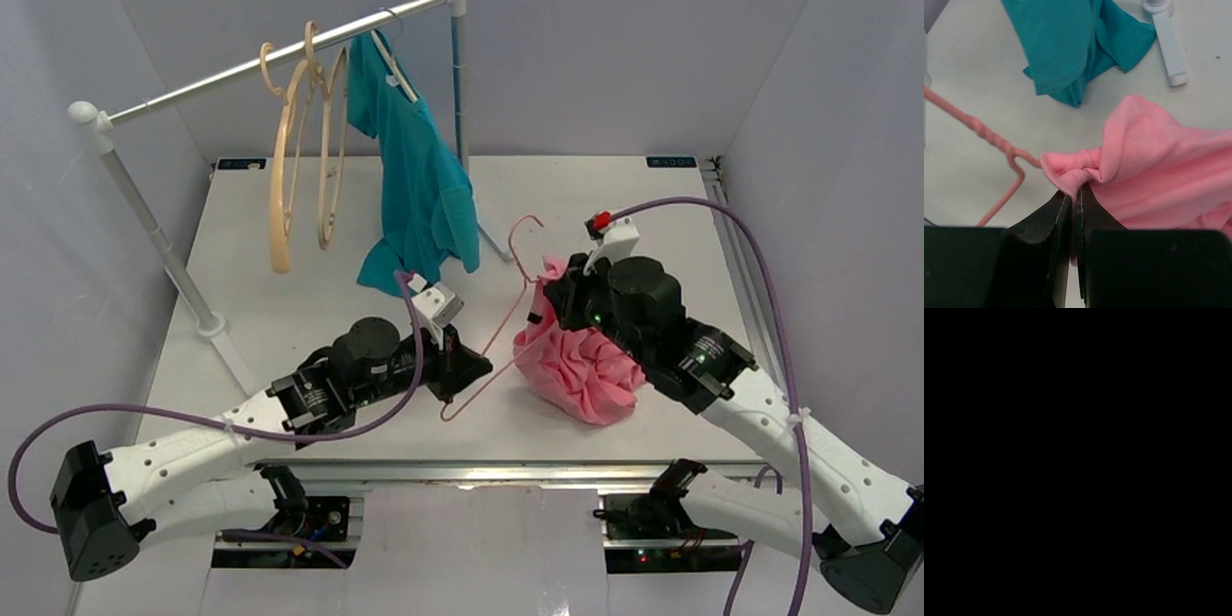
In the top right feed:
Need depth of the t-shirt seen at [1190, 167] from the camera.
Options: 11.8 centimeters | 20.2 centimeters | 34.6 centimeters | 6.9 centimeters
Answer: 20.2 centimeters
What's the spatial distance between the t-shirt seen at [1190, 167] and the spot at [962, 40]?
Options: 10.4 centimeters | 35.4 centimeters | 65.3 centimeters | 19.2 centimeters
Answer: 65.3 centimeters
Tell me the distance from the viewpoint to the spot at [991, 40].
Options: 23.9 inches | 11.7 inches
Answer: 23.9 inches
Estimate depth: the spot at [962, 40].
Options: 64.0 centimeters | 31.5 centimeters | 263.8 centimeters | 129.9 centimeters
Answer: 64.0 centimeters
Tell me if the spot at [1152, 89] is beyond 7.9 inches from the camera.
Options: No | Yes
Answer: Yes
